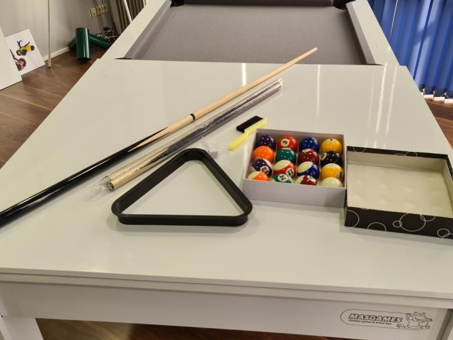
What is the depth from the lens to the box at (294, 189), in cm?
116.3
